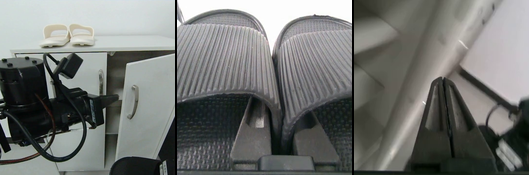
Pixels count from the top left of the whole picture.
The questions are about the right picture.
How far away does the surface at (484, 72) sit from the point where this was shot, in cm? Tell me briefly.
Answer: Approximately 116.4 cm.
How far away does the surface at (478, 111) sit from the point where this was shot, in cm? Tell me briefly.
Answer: Approximately 109.1 cm.
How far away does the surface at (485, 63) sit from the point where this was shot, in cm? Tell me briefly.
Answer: Approximately 113.5 cm.
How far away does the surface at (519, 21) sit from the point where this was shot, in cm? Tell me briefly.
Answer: Approximately 93.1 cm.
